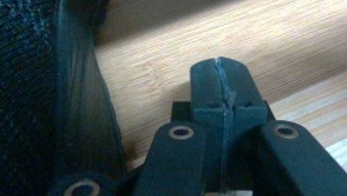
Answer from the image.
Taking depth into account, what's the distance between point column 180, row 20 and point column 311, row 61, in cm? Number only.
6.1
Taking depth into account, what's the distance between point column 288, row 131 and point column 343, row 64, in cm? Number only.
6.5
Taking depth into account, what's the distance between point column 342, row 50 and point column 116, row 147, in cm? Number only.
9.7
